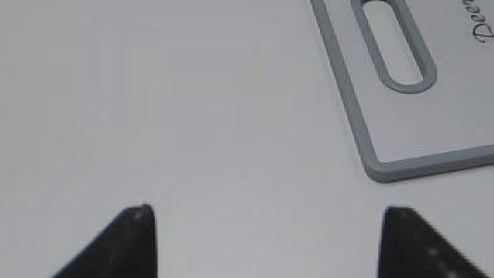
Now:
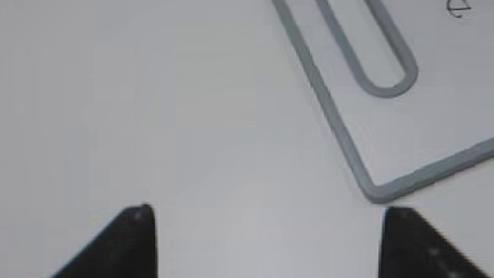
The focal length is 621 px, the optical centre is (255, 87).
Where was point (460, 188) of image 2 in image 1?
[462, 184]
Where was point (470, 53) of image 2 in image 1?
[489, 72]
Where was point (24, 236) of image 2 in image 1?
[28, 151]
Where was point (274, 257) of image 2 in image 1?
[269, 212]
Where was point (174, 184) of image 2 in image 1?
[185, 133]
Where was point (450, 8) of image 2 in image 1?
[475, 33]
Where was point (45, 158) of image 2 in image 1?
[67, 90]
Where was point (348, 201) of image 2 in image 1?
[351, 176]
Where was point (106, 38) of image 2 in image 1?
[150, 5]
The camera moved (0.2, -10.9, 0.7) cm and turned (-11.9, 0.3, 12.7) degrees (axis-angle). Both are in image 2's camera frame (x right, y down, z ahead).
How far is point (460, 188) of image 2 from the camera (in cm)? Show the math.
Match in image 1: (462, 184)
Lens distortion: small
With the camera's turn undone = (462, 184) rotated by (11.9, -0.3, -12.7) degrees = (460, 8)
Parallax in y = 8 − 188 = -180 px
Pixels from centre = 8 − 87 = -79 px
Depth = (focal length × move down − pixels from centre × move ahead) / parallax = (621 × (-10.9) − (-79) × 0.7) / (-180) = (-6768.9 − (-55.3)) / (-180) = -6713.6 / (-180) = 37.3 cm
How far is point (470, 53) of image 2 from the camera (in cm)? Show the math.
Match in image 1: (489, 72)
Lens distortion: small
With the camera's turn undone = (489, 72) rotated by (11.9, -0.3, -12.7) degrees = (470, -112)
Parallax in y = -112 − 53 = -165 px
Pixels from centre = -112 − 87 = -199 px
Depth = (focal length × move down − pixels from centre × move ahead) / parallax = (621 × (-10.9) − (-199) × 0.7) / (-165) = (-6768.9 − (-139.3)) / (-165) = -6629.6 / (-165) = 40.2 cm
